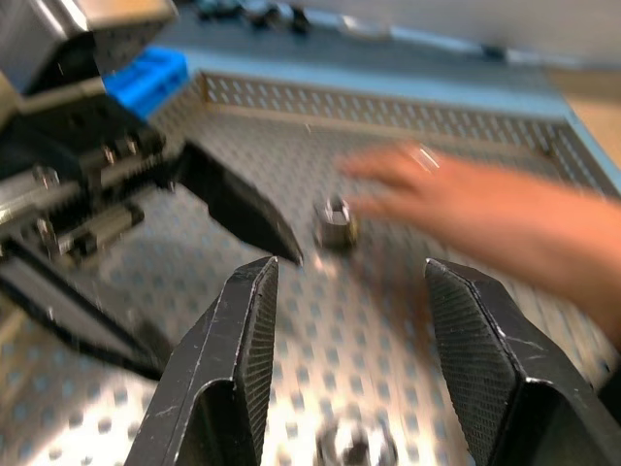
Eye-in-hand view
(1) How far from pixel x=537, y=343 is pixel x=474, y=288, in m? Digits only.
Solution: 0.016
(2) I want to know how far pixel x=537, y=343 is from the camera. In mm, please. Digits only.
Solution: 65
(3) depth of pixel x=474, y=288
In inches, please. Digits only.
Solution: 3.1
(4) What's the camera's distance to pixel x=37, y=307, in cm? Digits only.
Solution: 11.5
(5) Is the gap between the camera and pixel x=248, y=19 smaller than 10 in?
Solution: No
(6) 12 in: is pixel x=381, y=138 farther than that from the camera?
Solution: Yes
